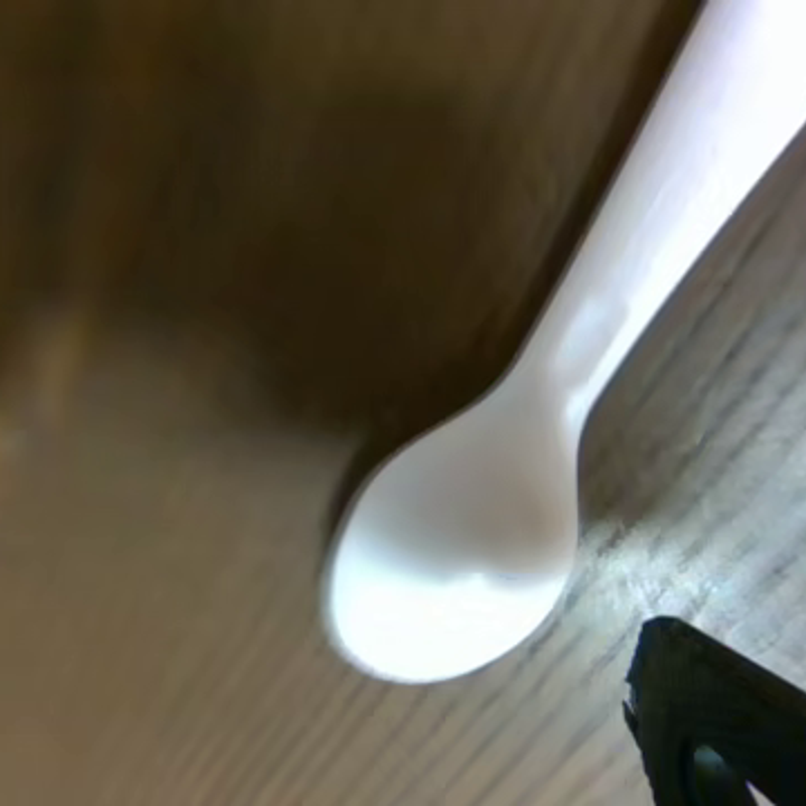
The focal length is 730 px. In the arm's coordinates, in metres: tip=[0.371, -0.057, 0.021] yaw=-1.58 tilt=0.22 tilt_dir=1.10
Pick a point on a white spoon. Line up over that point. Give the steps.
White spoon: at (453, 556)
Going straight down, the gripper lands at: (326, 566)
Gap right in the image ~ 0.020 m
Gap up in the image ~ 0.005 m
Image right, in the arm's axes = (cos(yaw), sin(yaw)) = (cos(-1.58), sin(-1.58)) = (-0.009, -1.000)
Image up, in the arm's axes = (-sin(yaw), cos(yaw)) = (1.000, -0.009)
Move = gap right * image right + gap up * image up = 0.020 * (-0.009, -1.000) + 0.005 * (1.000, -0.009) = (0.005, -0.020) m
Target = tip + move = (0.371, -0.057) + (0.005, -0.020) = (0.376, -0.077) m
Length of the move = sqrt(0.005**2 + (-0.020)**2) = 0.021 m
Lined up before the move (within 0.02 m)? 0.021 >= 0.02, so no
